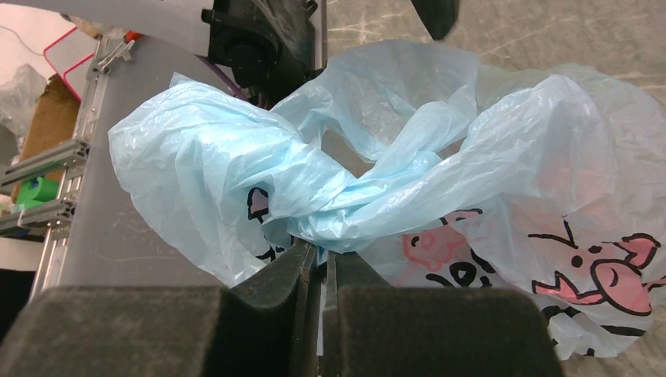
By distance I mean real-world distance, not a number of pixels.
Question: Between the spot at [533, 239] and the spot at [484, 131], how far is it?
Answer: 68 millimeters

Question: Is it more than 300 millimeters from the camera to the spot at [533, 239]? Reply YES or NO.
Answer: NO

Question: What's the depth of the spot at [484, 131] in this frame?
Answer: 106 millimeters

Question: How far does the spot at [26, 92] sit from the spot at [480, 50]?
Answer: 1289 millimeters

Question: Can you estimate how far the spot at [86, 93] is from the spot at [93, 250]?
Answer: 378 millimeters

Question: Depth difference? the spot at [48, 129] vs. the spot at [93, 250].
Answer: 485 millimeters

